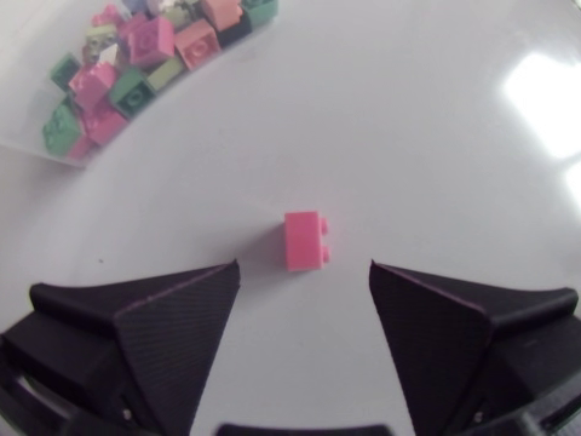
The front-to-back separation from the brick at pixel (305, 242) back to the spot at (469, 27) is 5.3cm.
The front-to-back separation from the spot at (268, 355) back to the spot at (130, 137) is 2.6cm.
The front-to-back separation from the spot at (132, 87) back to the spot at (410, 19) is 3.5cm.
From where the picture was taken, the spot at (377, 116) is about 18.7cm away.
